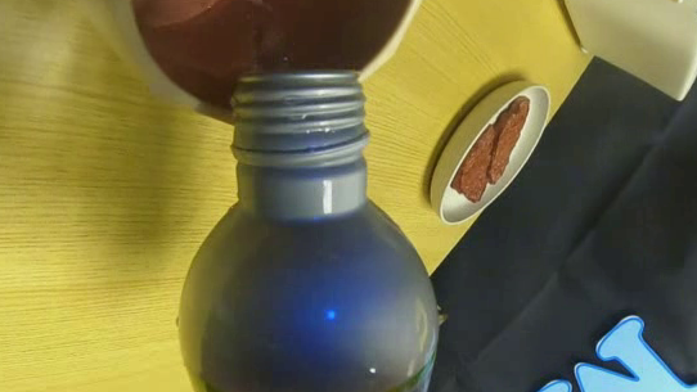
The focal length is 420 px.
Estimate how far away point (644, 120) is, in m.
0.51
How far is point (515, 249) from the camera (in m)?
0.67
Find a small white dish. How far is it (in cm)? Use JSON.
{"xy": [464, 136], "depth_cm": 37.1}
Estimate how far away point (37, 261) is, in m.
0.21
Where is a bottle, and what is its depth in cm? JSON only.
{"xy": [310, 312], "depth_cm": 7.4}
